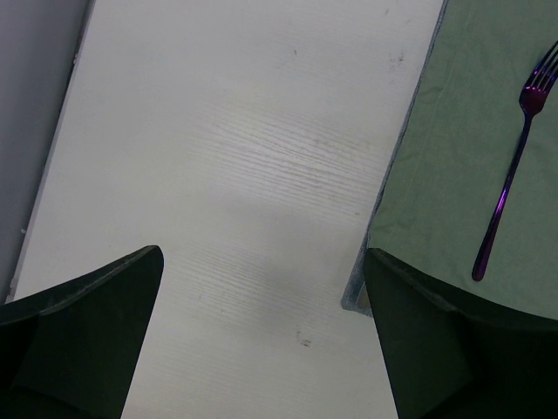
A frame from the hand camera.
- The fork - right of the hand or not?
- Yes
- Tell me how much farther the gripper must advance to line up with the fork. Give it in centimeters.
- 19.0 cm
